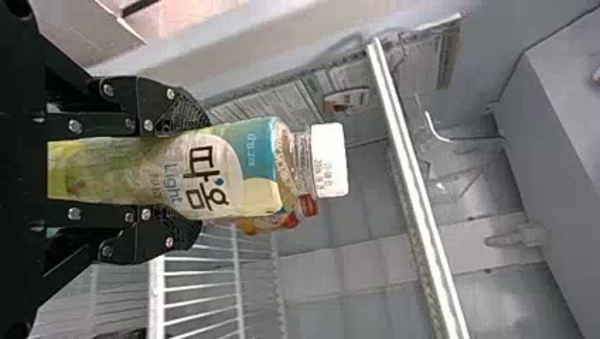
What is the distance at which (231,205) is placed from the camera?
154mm

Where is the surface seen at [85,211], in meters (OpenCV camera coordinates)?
(-0.079, 0.016, 0.109)

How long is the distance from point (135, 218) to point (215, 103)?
32.0 centimetres

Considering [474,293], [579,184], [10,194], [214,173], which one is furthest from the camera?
[474,293]

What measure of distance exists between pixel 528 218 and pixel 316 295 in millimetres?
398

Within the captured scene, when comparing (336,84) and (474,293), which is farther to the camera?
(474,293)

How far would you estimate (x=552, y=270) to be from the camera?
1.557ft

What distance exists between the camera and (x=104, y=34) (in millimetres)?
1128

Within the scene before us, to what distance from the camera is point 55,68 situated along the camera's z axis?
102 millimetres

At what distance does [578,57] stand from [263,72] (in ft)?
1.27

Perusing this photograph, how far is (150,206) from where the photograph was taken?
0.14m

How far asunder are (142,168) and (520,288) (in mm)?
597

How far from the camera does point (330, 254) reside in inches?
23.88

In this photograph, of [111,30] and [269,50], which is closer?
[269,50]

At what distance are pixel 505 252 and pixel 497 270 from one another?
0.04m

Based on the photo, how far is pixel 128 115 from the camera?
5.00 inches

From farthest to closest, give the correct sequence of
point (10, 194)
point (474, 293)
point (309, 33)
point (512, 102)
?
point (474, 293)
point (512, 102)
point (309, 33)
point (10, 194)

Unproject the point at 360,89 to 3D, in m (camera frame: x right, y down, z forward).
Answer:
(0.079, -0.113, 0.441)

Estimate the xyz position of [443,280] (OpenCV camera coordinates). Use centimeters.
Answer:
(11.0, 8.9, 24.2)

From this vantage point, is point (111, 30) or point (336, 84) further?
point (111, 30)

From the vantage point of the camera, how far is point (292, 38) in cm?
33.9

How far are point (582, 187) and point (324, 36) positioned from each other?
35.3cm

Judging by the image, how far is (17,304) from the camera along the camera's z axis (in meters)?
0.08
